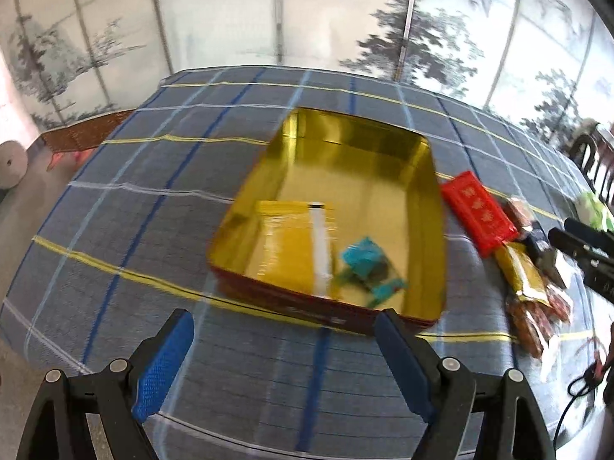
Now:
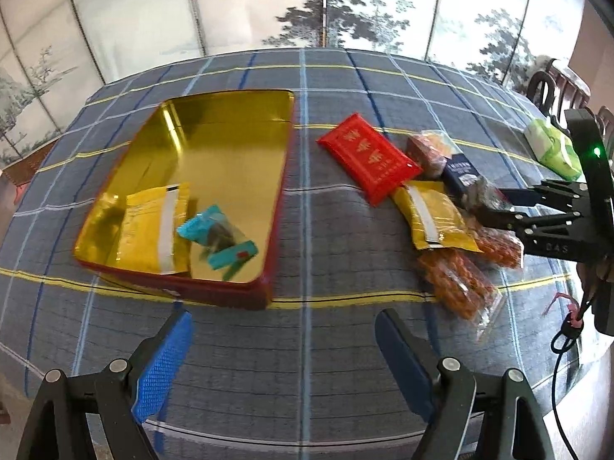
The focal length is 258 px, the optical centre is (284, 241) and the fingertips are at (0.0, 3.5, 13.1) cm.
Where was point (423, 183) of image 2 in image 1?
[515, 244]
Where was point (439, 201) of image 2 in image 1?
[526, 262]
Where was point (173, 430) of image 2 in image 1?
[319, 459]
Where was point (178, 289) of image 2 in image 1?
[343, 316]
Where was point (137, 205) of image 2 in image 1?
[273, 215]
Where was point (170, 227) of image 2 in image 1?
[323, 248]
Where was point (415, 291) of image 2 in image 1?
[508, 333]
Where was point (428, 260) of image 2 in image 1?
[519, 309]
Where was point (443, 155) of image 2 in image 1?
[528, 221]
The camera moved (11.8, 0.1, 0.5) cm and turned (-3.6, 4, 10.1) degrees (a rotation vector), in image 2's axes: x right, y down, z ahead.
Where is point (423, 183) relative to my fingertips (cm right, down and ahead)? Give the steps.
Same point in image 1: (515, 244)
Lens distortion: too large to triangulate
Depth by eye: about 23.7 cm
Right of the camera: about 14.5 cm
Down from the camera: about -6.1 cm
From the fingertips = (right, down, depth) - fingertips = (14.5, -6.1, 23.7) - (0.0, 3.5, 13.1) = (14.5, -9.6, 10.6) cm
Between the fingers? no
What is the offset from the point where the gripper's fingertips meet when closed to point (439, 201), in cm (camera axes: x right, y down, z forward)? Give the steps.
Same point in image 1: (526, 262)
Lens distortion: too large to triangulate
Depth by eye: about 21.3 cm
Right of the camera: about 14.8 cm
Down from the camera: about -3.8 cm
From the fingertips = (right, down, depth) - fingertips = (14.8, -3.8, 21.3) - (0.0, 3.5, 13.1) = (14.8, -7.3, 8.2) cm
Between the fingers? no
